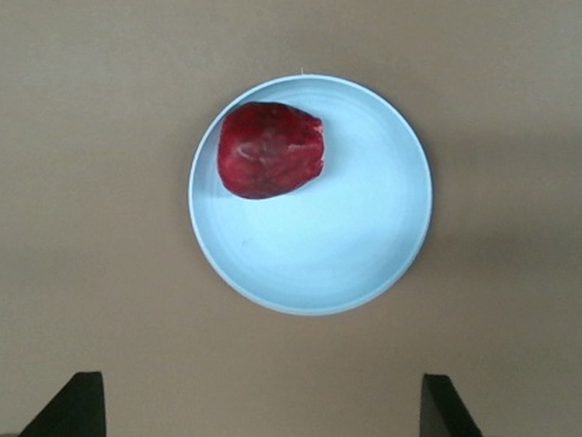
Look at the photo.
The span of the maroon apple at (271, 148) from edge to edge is 7.4 cm.
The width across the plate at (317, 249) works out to 19.9 cm.
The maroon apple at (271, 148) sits 36.0 cm from the camera.
